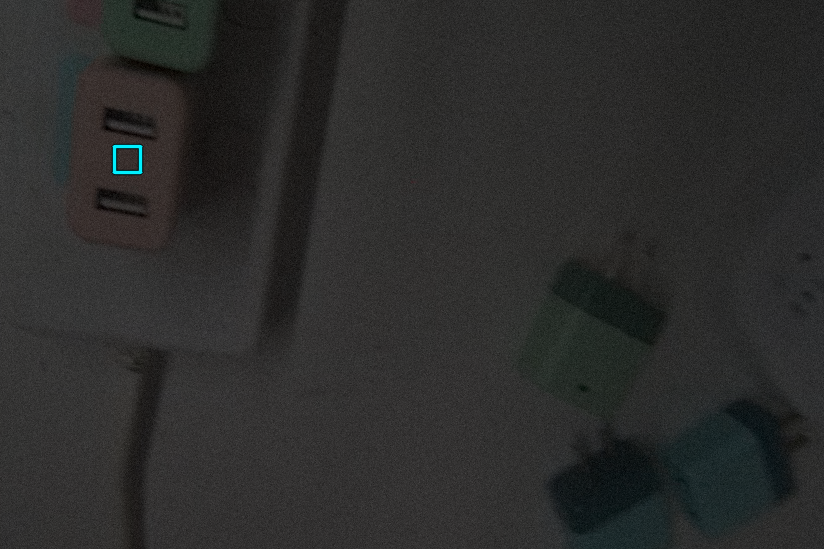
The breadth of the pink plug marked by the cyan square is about 28 mm.
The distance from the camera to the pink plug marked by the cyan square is 206 mm.
